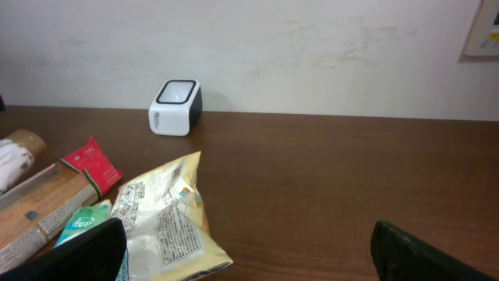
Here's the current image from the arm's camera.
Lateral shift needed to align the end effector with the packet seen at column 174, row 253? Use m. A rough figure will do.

left: 0.07 metres

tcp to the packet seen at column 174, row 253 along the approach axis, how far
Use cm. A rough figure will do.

approx. 9 centimetres

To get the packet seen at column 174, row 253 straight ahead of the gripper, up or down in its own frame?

down

